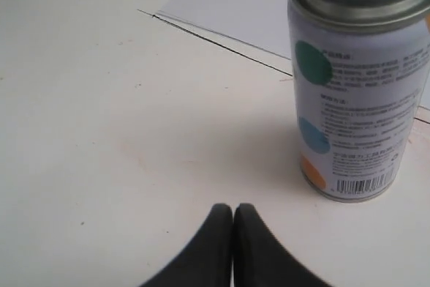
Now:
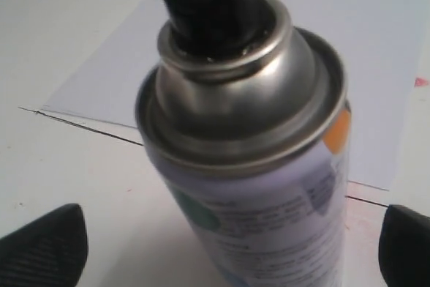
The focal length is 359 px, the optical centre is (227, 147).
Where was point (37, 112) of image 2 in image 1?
[153, 15]
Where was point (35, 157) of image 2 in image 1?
[151, 51]
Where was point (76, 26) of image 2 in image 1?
out of view
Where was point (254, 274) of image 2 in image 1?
[339, 131]
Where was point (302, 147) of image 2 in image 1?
[409, 20]
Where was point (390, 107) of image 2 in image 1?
out of view
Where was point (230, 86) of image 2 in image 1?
out of view
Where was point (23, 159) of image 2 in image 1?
[142, 51]
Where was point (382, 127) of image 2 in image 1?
out of view
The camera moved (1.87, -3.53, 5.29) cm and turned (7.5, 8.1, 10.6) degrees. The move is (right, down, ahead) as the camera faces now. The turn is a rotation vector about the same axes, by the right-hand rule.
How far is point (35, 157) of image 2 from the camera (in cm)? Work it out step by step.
In image 1: (151, 51)
Lens distortion: small
Corrected for the turn = (151, 51) rotated by (-7.5, -8.1, -10.6) degrees = (86, 117)
Disparity in x = 86 − 35 = 51 px
Pixels from centre = 86 − 227 = -141 px
Depth = (focal length × move right − pixels from centre × move ahead) ÷ disparity = (359 × 1.87 − (-141) × 5.29) ÷ 51 = (671.33 − (-745.89)) ÷ 51 = 1417.22 ÷ 51 = 27.8 cm
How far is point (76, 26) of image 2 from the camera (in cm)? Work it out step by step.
In image 1: out of view, so can't triangulate
Depth by eye ≈ 41.7 cm
